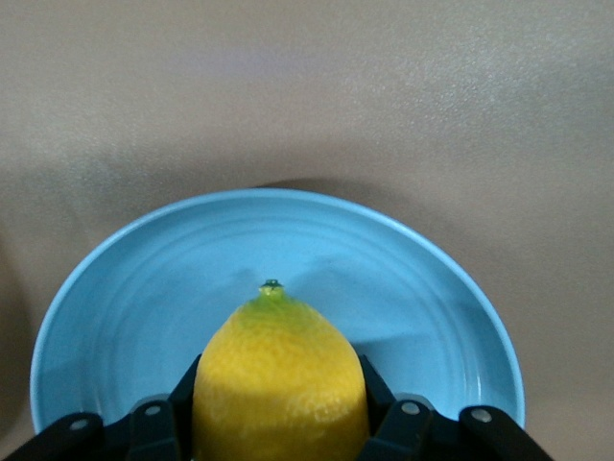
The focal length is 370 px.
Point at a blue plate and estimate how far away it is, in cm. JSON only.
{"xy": [144, 303], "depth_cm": 15.9}
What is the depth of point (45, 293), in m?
0.172
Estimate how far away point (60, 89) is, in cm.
14.9
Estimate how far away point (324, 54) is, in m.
0.141
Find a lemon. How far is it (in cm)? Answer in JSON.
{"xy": [280, 394], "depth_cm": 10.4}
